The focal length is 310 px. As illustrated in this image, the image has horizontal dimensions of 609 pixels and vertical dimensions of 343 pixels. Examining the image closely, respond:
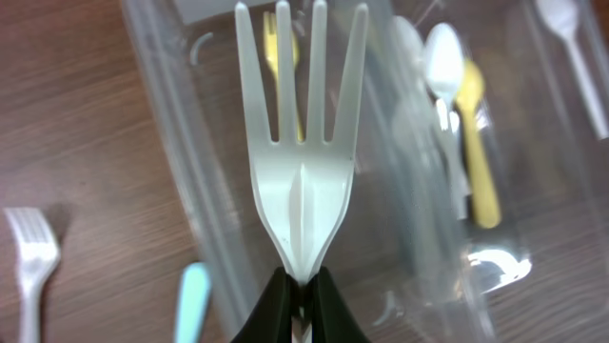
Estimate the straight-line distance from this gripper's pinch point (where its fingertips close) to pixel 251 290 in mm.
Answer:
176

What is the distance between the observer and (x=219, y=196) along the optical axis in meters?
0.256

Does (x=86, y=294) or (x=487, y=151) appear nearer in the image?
(x=86, y=294)

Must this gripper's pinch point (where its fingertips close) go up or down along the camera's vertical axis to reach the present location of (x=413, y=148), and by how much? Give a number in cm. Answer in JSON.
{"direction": "up", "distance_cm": 5.6}

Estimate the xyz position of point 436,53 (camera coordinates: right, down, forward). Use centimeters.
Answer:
(11.3, -10.2, 26.4)

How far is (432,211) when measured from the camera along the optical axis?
27.7cm

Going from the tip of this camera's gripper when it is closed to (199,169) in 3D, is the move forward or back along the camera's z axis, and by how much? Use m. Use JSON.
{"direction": "forward", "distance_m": 0.160}

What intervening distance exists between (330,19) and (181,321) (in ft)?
0.934

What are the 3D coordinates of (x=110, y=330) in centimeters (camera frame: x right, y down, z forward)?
(-15.2, 12.3, 23.9)

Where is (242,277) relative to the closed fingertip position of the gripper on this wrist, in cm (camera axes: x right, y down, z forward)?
(-5.0, 5.3, 15.8)

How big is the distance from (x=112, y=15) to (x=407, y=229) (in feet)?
1.017

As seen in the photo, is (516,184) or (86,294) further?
(516,184)

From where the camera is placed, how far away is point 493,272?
11.05 inches

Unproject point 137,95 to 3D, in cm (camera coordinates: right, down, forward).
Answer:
(-13.8, -6.3, 25.3)

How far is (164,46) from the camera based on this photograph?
0.258 meters

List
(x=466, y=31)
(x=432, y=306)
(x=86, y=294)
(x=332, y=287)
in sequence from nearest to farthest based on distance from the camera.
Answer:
1. (x=332, y=287)
2. (x=86, y=294)
3. (x=432, y=306)
4. (x=466, y=31)

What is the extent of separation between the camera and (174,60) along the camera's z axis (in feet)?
0.848

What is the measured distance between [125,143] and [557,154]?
39.4 centimetres

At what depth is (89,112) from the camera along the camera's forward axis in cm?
24.8

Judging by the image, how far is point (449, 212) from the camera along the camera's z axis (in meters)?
0.279

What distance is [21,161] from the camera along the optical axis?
239mm

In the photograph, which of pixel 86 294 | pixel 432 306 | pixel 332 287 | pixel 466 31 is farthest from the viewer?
pixel 466 31

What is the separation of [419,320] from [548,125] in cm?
22.4

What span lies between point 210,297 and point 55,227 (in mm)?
133

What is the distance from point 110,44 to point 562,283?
1.500ft

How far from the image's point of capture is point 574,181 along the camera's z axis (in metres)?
0.297
